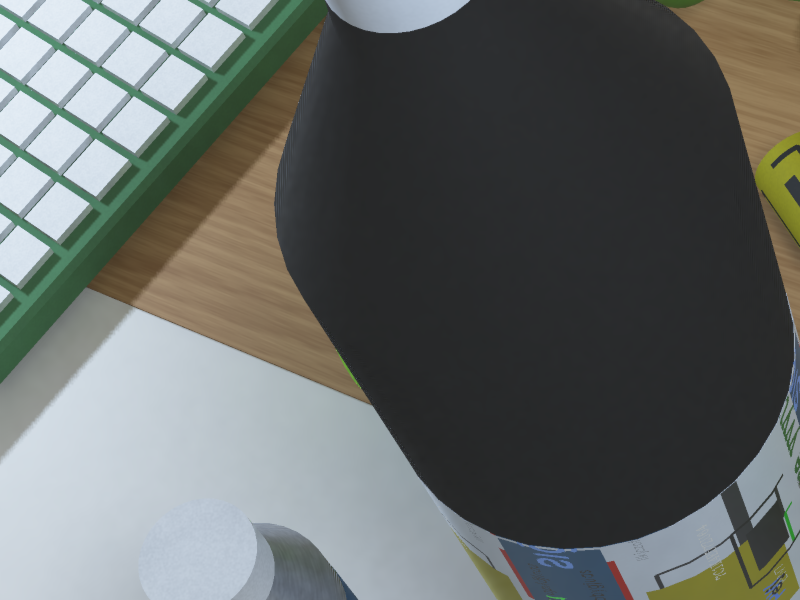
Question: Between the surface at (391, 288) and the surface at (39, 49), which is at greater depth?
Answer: the surface at (39, 49)

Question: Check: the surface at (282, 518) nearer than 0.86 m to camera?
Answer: yep

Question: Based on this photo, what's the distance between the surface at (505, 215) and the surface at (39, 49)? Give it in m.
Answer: 0.409 m

